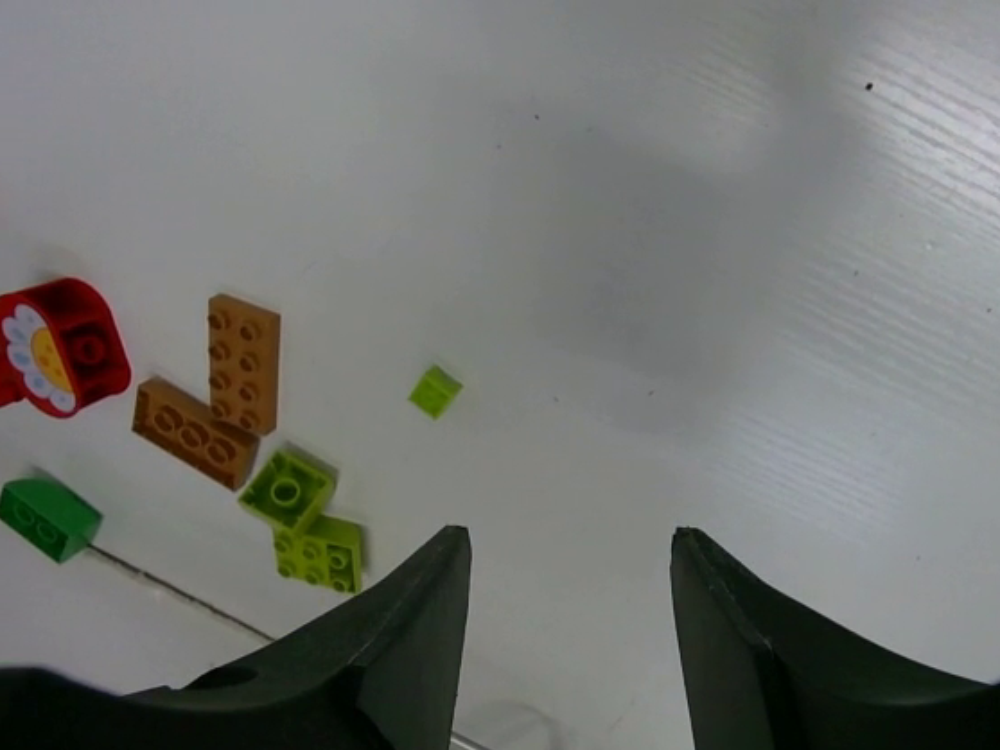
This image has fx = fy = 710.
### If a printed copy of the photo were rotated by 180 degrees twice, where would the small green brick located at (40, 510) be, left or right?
left

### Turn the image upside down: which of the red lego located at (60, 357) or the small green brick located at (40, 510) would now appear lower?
the red lego

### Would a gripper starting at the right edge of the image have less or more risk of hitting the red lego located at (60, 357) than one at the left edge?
less

